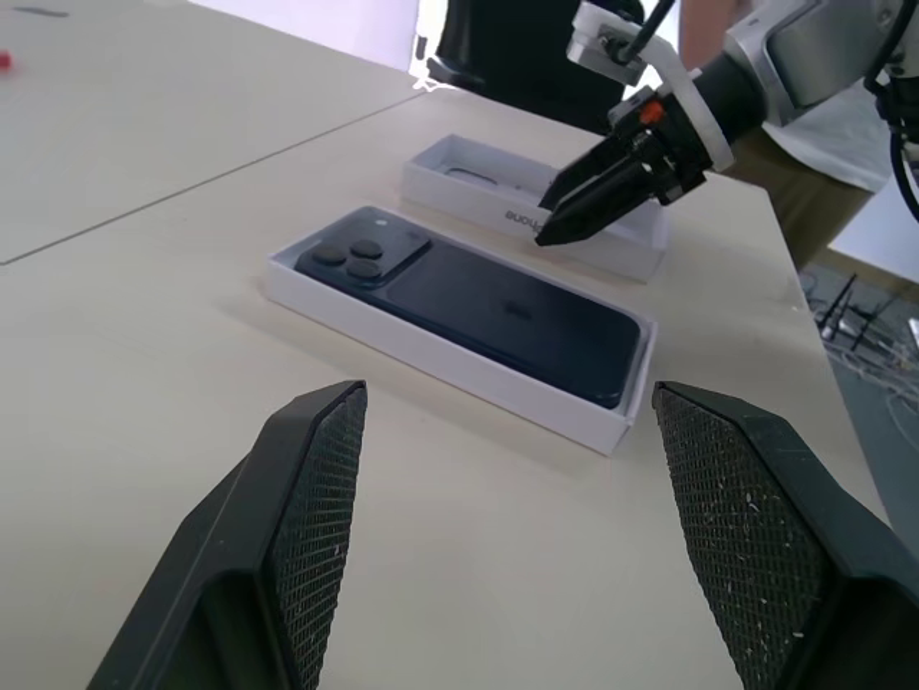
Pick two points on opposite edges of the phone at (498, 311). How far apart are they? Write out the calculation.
Actual span ≈ 15.8 cm
Edge pixels: (317, 234), (629, 367)
Apparent span = √((629 - 317)² + (367 - 234)²) = 339 px
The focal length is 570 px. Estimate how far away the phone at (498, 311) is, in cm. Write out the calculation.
Distance from the camera = focal length × actual span / apparent span = 570 × 15.8 / 339 = 26.6 cm
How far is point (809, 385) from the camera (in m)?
0.308
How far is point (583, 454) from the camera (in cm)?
22.5
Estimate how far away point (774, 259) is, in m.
0.450
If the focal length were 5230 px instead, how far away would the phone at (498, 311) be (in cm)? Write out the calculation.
Distance from the camera = focal length × actual span / apparent span = 5230 × 15.8 / 339 = 243.8 cm
